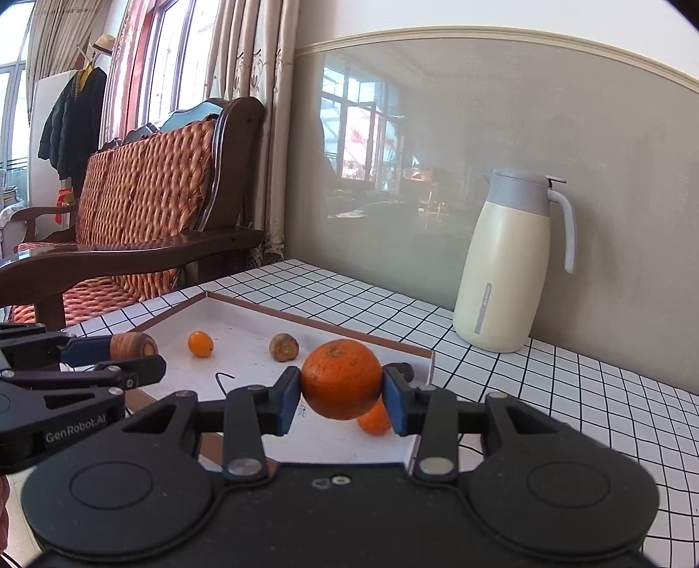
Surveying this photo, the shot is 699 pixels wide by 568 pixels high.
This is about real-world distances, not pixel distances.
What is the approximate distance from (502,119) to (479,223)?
229mm

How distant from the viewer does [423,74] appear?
0.53 metres

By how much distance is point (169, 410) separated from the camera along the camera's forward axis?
3.12 inches

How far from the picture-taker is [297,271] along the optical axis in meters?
0.73

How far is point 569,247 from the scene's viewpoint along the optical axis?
0.37m

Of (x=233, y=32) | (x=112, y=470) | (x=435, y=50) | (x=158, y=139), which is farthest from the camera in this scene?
(x=158, y=139)

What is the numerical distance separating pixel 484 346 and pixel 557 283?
20.0cm

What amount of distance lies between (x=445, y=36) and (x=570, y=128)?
1.003 ft

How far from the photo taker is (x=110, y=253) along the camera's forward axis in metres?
0.48

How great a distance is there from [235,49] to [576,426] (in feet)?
3.64

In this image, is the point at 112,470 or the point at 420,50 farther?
the point at 420,50

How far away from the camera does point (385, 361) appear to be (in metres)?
0.39

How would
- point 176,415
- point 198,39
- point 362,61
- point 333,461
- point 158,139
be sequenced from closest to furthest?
1. point 176,415
2. point 333,461
3. point 362,61
4. point 158,139
5. point 198,39

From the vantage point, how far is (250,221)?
824 millimetres

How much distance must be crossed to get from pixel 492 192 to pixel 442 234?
185 millimetres

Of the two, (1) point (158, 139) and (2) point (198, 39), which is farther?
(2) point (198, 39)

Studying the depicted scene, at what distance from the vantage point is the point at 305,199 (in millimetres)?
793

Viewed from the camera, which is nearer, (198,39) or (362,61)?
(362,61)

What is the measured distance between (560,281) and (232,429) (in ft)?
1.95

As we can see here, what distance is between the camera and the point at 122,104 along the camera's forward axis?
139.7 centimetres

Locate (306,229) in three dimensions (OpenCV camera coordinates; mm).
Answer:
(-87, -171, 815)

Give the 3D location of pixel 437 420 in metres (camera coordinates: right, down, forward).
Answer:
(0.024, 0.031, 0.076)

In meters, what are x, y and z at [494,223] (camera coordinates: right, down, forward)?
(0.220, -0.104, 0.423)
